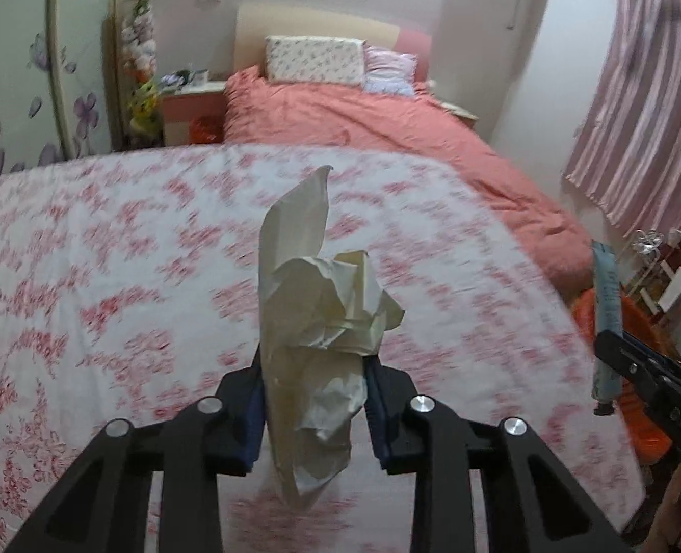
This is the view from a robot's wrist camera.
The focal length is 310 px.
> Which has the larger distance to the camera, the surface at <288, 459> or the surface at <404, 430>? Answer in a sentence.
That's the surface at <288, 459>.
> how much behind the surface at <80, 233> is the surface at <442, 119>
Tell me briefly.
58.8 inches behind.
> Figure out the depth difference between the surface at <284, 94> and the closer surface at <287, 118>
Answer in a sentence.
Depth difference is 9.8 inches.
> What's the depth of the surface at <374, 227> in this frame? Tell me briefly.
12.6 inches.
